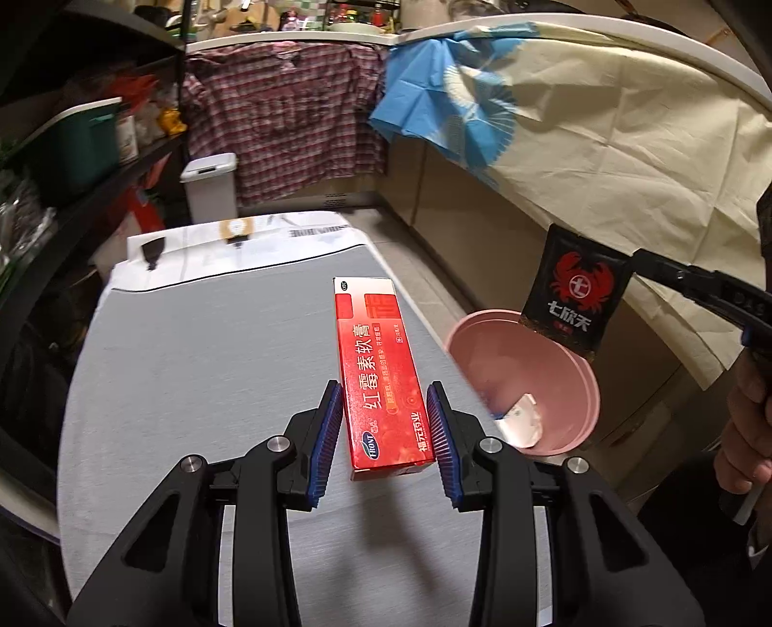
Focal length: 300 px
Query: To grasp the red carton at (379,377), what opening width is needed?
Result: That'd be about 34 mm.
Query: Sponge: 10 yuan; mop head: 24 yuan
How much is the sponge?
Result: The sponge costs 10 yuan.
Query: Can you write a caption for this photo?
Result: A gripper holds a red box above a grey-covered table while another gripper holds a black packet over a tub.
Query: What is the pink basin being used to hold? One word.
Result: Rubbish
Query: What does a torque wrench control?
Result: How tightly a fastener is turned
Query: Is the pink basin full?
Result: No, the pink basin is mostly empty.
